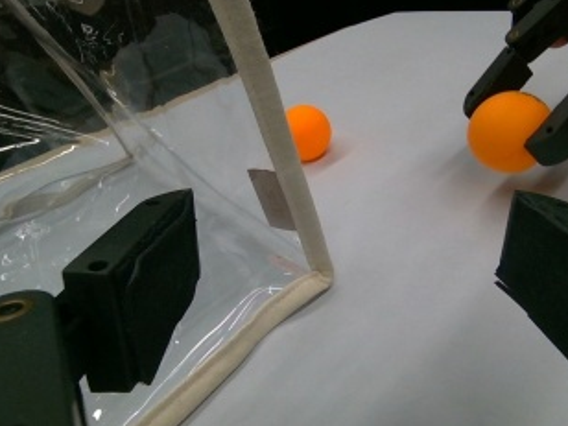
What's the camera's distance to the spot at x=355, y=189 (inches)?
9.9

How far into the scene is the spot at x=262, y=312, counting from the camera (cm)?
17.7

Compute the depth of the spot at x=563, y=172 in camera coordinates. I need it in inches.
8.6

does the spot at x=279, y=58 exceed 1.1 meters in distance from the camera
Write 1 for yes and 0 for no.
0

